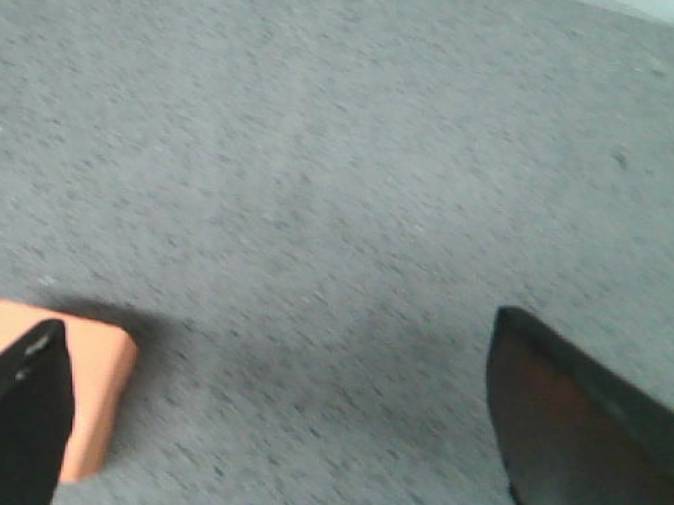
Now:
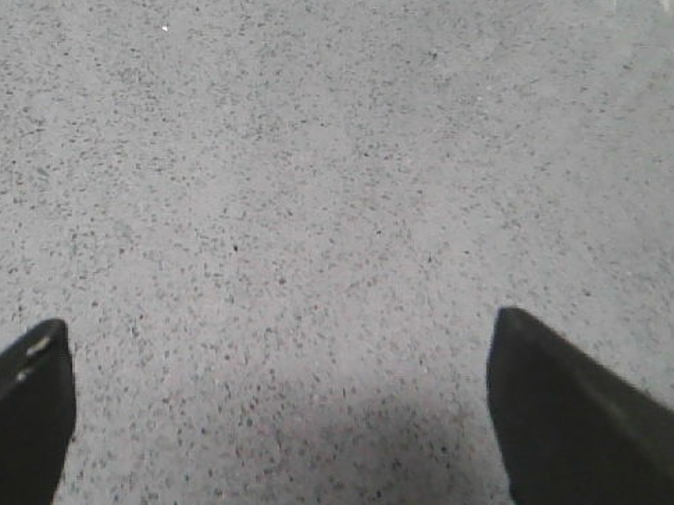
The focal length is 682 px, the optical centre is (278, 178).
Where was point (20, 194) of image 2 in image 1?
out of view
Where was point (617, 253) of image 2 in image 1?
out of view
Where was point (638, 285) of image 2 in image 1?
out of view
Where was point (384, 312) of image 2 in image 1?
out of view
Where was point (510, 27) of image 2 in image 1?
out of view
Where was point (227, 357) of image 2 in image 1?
out of view
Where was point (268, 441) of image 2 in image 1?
out of view
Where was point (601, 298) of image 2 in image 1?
out of view
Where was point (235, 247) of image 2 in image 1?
out of view
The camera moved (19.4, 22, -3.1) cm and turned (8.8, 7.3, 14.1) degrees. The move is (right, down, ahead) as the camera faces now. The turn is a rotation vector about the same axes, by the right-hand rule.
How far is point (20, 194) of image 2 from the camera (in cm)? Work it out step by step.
Same point in image 1: out of view, so can't triangulate
Depth ≈ 32.2 cm
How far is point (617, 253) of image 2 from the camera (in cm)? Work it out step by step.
Same point in image 1: out of view, so can't triangulate
Depth ≈ 34.7 cm
